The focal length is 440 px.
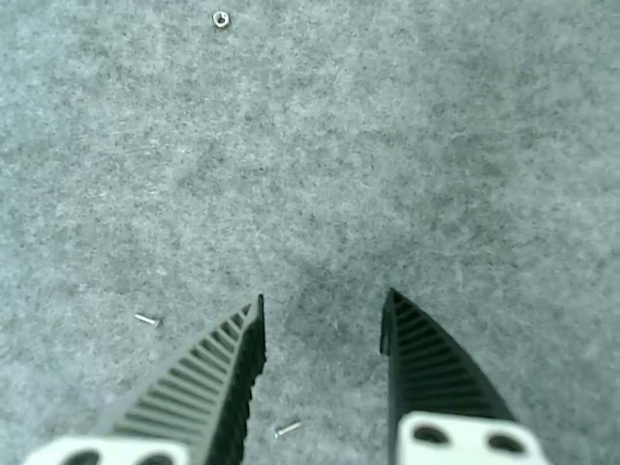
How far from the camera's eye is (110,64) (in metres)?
0.16

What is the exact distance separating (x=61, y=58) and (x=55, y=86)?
0.034 feet

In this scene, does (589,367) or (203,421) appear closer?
(203,421)

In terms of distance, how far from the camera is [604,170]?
0.16 metres

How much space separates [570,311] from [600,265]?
0.02 m

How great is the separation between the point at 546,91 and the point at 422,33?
5.0 centimetres

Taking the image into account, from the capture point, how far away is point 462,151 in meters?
0.16

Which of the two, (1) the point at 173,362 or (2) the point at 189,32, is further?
(2) the point at 189,32

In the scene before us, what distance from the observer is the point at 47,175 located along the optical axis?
15.2cm

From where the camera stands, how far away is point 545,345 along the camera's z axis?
0.15 metres

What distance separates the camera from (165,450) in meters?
0.07

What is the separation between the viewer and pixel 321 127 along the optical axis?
15.6 cm

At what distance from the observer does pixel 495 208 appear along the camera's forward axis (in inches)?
6.17

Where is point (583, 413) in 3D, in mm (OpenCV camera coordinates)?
(96, 63, 153)

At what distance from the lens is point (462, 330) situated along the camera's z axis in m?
0.15

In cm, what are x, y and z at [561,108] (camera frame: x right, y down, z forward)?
(9.3, -4.6, 16.0)

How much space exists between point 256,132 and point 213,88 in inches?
0.86

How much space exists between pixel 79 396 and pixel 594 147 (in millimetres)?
201

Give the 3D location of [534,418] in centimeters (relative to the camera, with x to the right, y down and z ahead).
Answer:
(7.9, 6.4, 15.2)

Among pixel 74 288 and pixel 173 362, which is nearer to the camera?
pixel 173 362

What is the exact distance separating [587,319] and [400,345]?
9.2 centimetres
